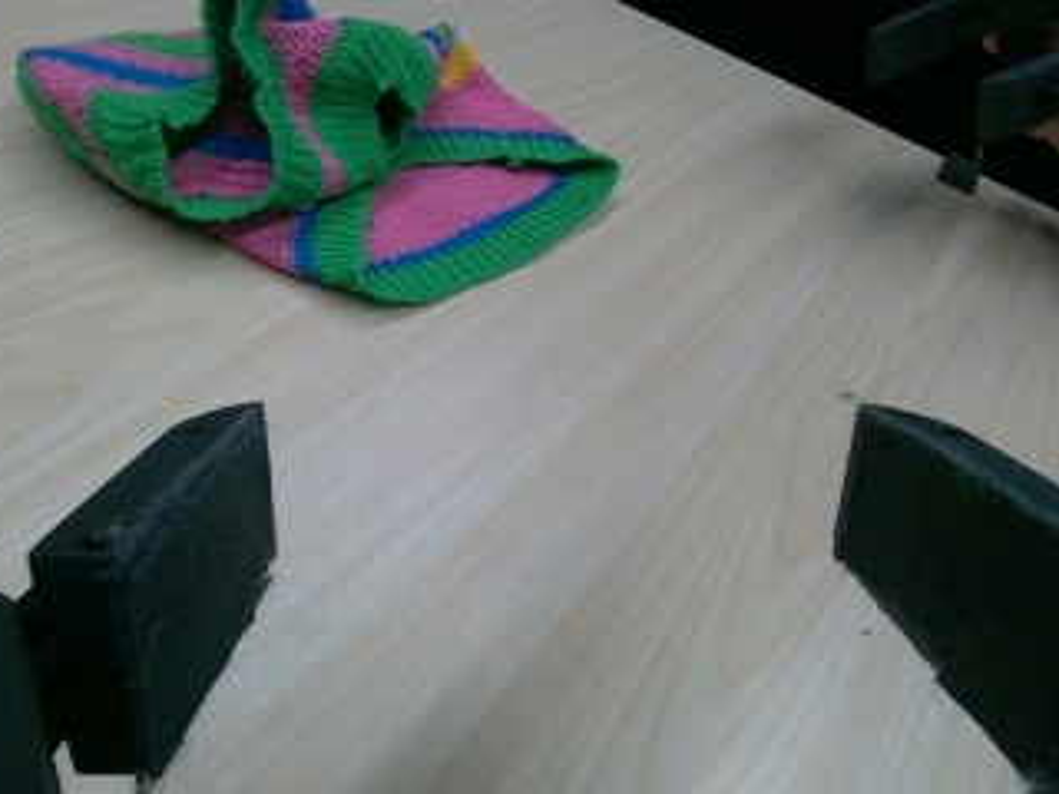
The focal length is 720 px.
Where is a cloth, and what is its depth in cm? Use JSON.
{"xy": [329, 137], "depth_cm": 24.5}
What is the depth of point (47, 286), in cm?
20.7
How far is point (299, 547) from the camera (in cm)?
16.9
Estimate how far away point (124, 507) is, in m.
0.07
